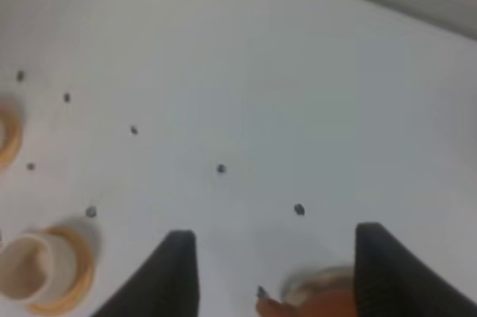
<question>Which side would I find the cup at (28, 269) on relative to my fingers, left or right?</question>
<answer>Left!</answer>
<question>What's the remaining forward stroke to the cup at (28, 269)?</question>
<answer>24.2 cm ahead.</answer>
